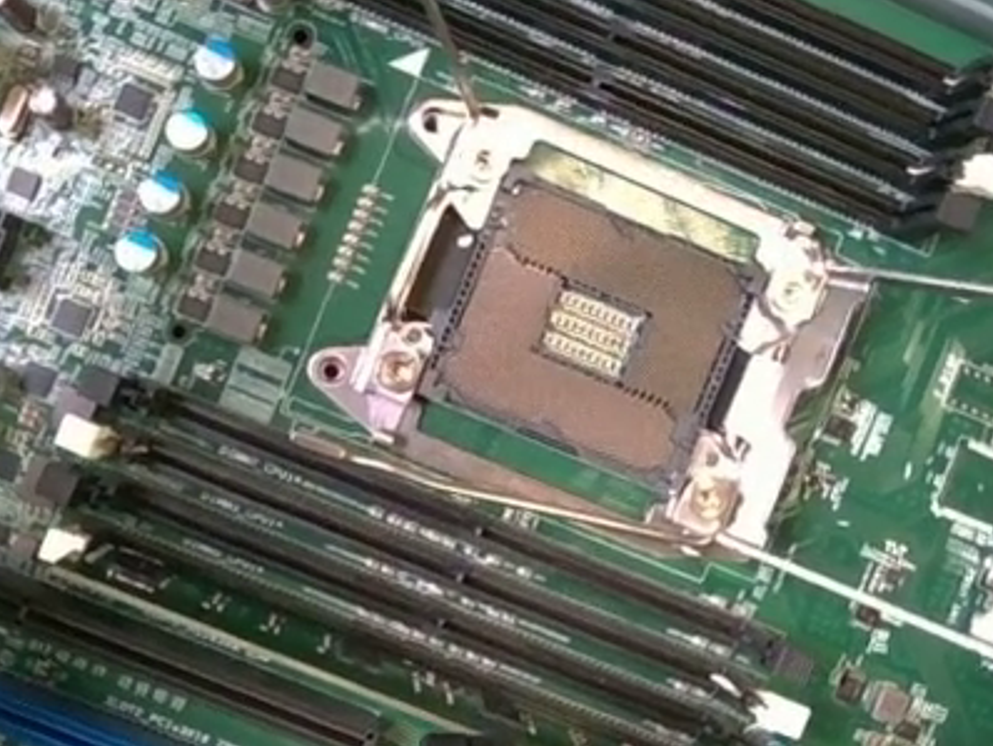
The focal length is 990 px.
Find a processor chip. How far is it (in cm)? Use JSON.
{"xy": [592, 325], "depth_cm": 21.0}
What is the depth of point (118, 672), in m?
0.207
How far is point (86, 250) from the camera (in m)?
0.205
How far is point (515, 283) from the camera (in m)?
0.207
